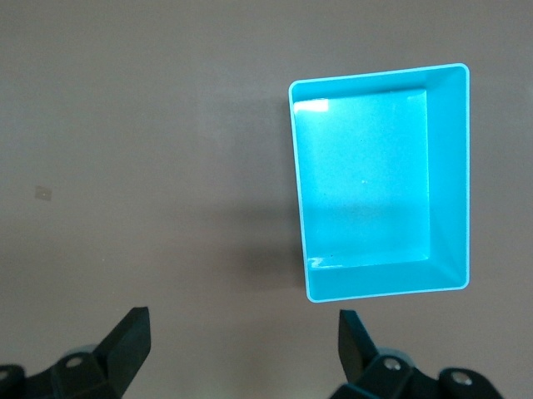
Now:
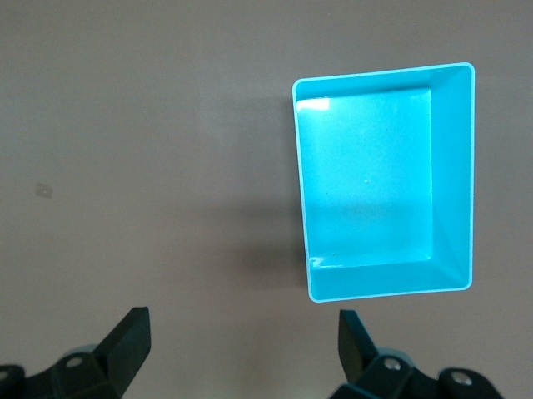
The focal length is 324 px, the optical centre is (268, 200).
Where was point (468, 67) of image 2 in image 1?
[463, 68]
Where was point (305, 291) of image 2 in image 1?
[303, 291]
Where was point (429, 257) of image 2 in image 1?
[427, 257]
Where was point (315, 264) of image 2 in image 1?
[313, 265]
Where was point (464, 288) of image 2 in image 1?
[461, 287]
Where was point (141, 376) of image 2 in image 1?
[141, 378]
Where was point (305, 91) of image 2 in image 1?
[301, 92]
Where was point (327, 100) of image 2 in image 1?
[325, 102]
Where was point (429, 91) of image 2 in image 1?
[425, 91]
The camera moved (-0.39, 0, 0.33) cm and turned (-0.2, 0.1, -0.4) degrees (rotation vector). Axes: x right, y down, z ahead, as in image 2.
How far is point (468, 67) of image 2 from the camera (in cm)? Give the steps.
Same point in image 1: (463, 68)
Lens distortion: small
With the camera's turn undone = (463, 68) rotated by (0.2, -0.1, 0.4) degrees = (463, 68)
Shift in x = 463 - 468 = -5 px, too small to triangulate
Depth ≈ 42.3 cm
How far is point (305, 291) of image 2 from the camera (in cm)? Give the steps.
Same point in image 1: (303, 291)
Lens distortion: small
With the camera's turn undone = (303, 291) rotated by (0.2, -0.1, 0.4) degrees = (302, 290)
Shift in x = 302 - 305 = -3 px, too small to triangulate
Depth ≈ 58.3 cm
